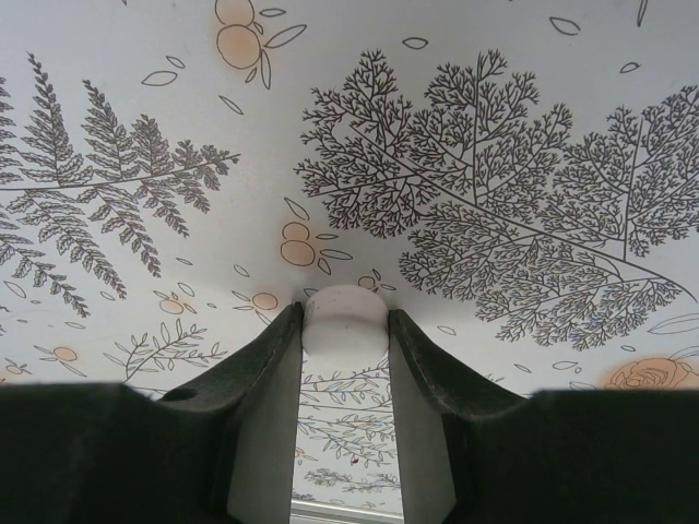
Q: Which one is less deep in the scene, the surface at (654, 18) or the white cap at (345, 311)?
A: the surface at (654, 18)
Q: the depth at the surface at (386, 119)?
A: roughly 4.3 inches
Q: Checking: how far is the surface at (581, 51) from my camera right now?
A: roughly 3.9 inches
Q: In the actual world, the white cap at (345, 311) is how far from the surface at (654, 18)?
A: roughly 4.2 inches
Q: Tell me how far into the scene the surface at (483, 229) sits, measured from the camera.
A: roughly 5.0 inches
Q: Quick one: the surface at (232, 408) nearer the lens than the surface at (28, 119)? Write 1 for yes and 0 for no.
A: 1
